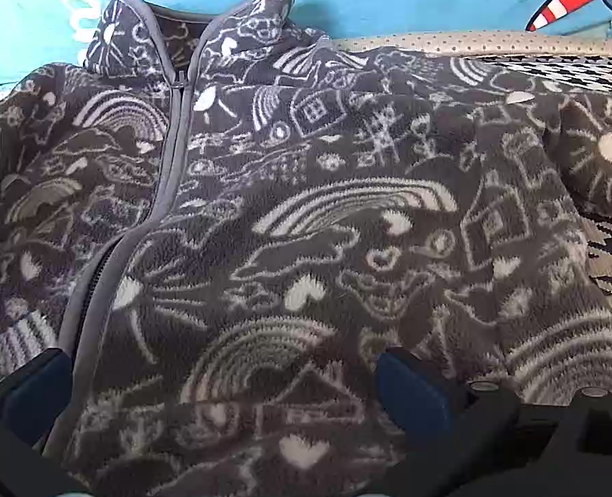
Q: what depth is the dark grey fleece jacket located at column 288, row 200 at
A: approximately 21.9 cm
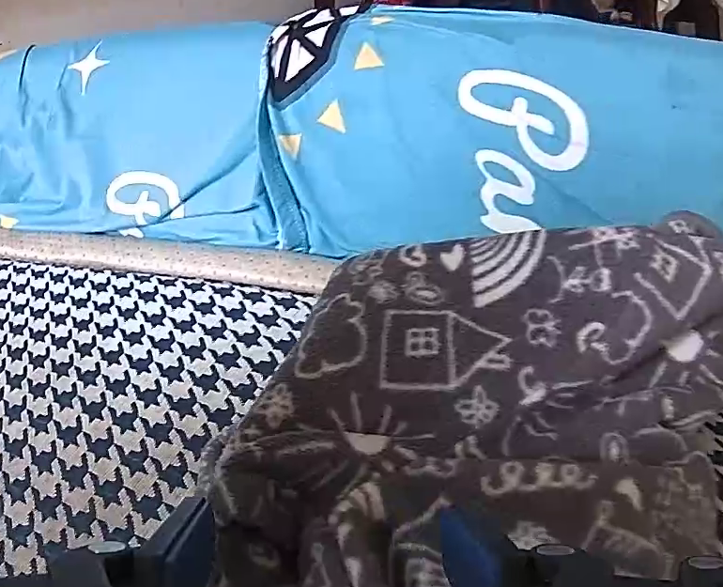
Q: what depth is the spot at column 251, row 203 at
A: approximately 49.4 cm
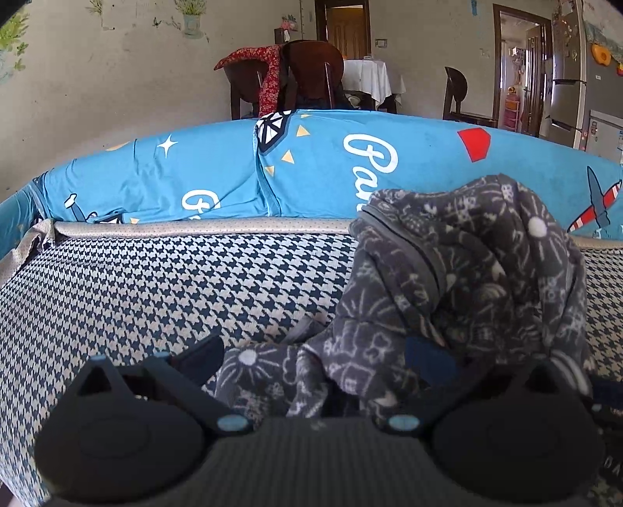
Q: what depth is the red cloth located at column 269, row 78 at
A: approximately 126.1 cm
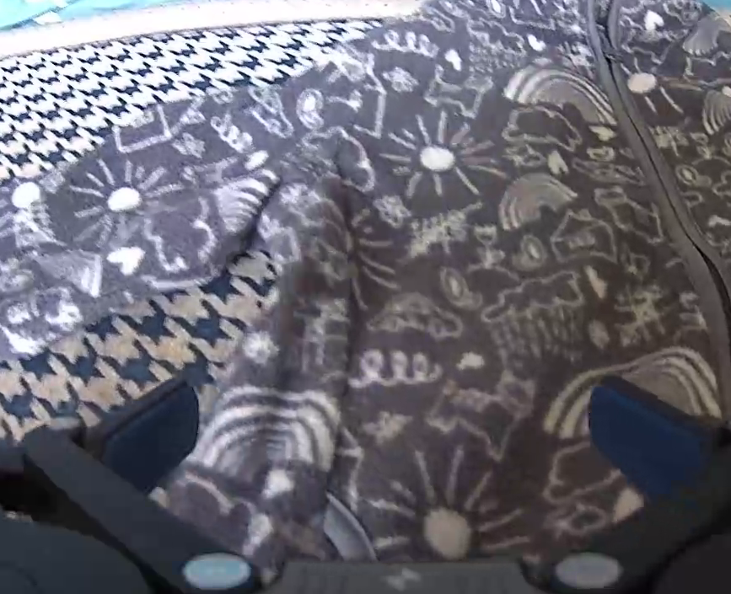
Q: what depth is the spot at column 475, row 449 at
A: approximately 18.2 cm
